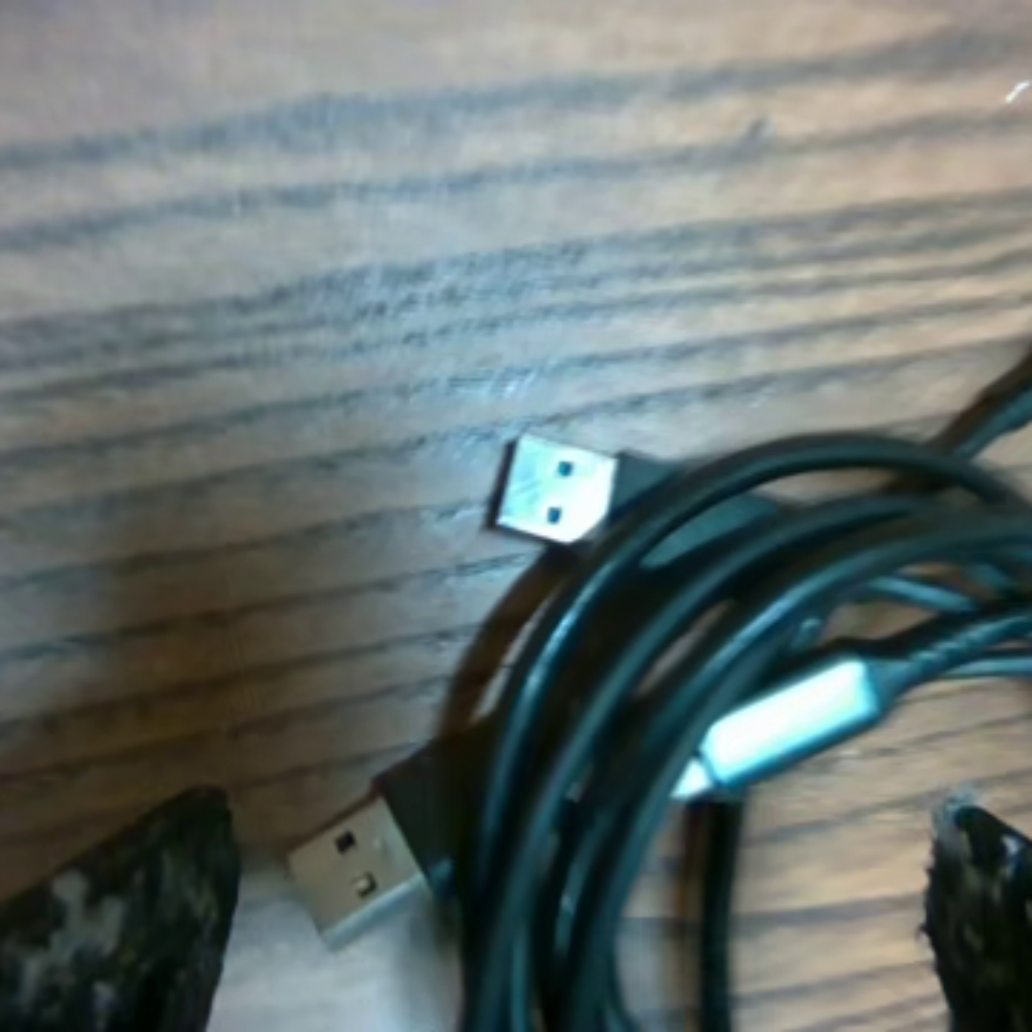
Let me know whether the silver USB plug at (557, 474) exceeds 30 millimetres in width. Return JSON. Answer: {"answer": false}
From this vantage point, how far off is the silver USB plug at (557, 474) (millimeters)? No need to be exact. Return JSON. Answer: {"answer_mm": 117}
